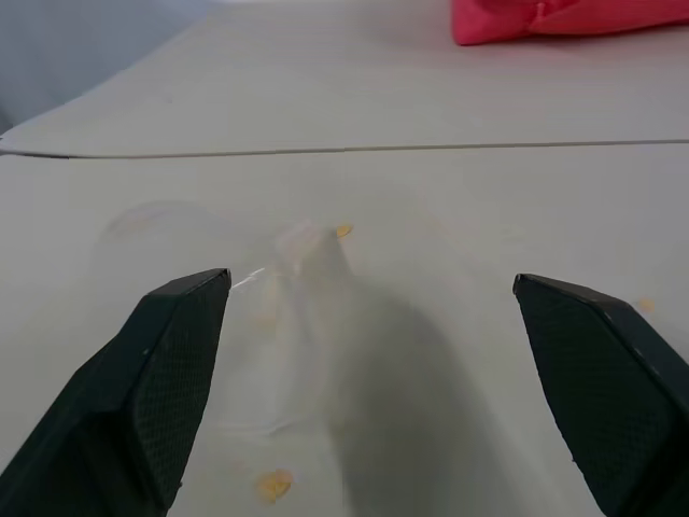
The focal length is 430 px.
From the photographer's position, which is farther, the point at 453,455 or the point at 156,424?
the point at 453,455

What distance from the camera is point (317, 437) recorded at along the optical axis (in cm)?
11.5

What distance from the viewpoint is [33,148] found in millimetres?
250

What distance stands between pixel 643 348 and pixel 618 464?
1.9 centimetres

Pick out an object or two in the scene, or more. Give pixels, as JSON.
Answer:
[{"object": "funnel", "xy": [307, 252]}]

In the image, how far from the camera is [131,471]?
0.063 metres

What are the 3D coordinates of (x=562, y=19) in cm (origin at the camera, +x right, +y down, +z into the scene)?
(15.8, -17.5, 30.1)

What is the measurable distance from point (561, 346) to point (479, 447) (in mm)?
45

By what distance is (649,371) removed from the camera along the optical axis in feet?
0.199

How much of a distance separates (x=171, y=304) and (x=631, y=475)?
77mm

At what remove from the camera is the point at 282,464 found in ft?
0.357

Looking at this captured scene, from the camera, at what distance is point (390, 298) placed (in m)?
0.147

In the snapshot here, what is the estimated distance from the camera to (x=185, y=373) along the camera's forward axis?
0.073 m

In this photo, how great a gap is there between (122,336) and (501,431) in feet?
0.319

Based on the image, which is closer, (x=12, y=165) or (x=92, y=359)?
(x=92, y=359)

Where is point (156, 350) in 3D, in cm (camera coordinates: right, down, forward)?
(-2.8, 1.3, 6.2)

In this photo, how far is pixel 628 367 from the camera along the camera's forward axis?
64mm
